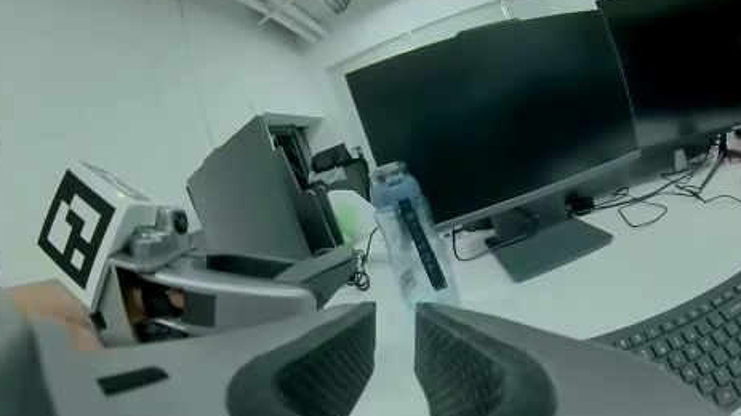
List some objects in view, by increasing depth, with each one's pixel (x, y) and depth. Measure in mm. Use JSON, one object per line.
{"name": "clear plastic water bottle", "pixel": [421, 268], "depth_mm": 317}
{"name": "black computer monitor", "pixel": [498, 122], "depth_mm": 391}

